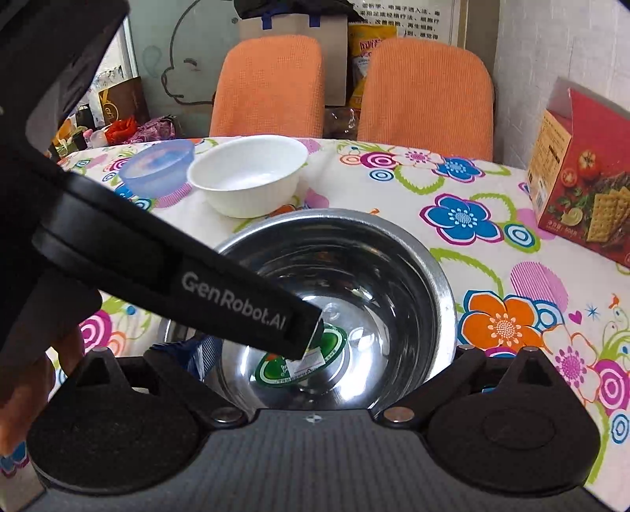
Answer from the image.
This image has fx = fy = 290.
what is distance between pixel (248, 357) and the steel bowl @ (394, 276)
1) 8.6cm 2) 4.0cm
Answer:
1
Is distance camera to pixel (248, 357) smaller than 7cm?
1) Yes 2) No
Answer:
2
Compared with the steel bowl @ (394, 276), is pixel (210, 178) farther from the camera?
1) No 2) Yes
Answer:
2
So how much further back is pixel (308, 173) than pixel (484, 382), then?
1) 25.6cm 2) 60.9cm 3) 39.5cm 4) 93.8cm
Answer:
1
